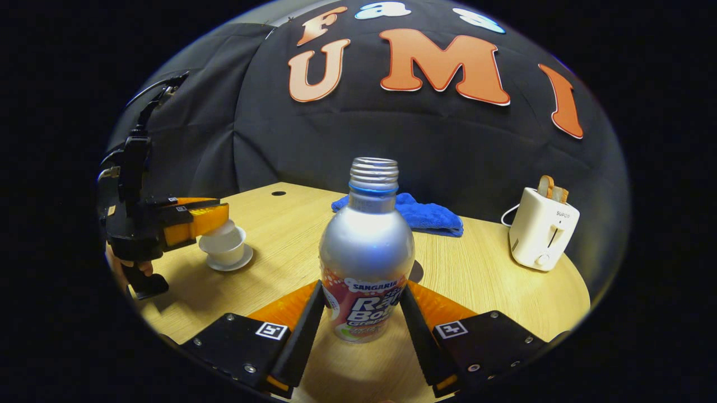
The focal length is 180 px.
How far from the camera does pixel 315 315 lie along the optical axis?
0.10m

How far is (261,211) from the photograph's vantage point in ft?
1.41

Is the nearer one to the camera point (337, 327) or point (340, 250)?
point (340, 250)

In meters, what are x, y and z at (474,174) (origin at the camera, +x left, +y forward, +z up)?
(-0.279, 0.369, 0.088)

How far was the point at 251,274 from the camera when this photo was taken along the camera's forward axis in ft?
0.69

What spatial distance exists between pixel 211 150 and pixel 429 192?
3.143 feet

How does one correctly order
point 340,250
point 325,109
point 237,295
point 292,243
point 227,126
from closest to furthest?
point 340,250, point 237,295, point 292,243, point 325,109, point 227,126

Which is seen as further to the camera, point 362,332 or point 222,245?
point 222,245

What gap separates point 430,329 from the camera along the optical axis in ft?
0.22

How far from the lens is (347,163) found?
0.52m

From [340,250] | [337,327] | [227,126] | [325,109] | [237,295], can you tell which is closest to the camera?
[340,250]

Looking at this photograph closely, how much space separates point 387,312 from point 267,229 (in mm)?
321

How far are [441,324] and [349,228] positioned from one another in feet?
0.26

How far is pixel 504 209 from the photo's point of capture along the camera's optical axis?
368mm

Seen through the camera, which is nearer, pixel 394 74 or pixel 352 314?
pixel 352 314

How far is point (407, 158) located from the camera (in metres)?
0.43

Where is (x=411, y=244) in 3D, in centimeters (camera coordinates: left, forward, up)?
(-3.0, 9.9, -2.5)

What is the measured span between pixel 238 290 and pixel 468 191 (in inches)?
20.48

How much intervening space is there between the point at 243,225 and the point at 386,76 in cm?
53.8

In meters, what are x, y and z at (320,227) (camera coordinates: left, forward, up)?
(0.081, 0.363, -0.050)

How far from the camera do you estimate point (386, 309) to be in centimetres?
10.5

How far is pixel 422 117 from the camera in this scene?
360 millimetres

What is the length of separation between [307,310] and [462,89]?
49.1cm
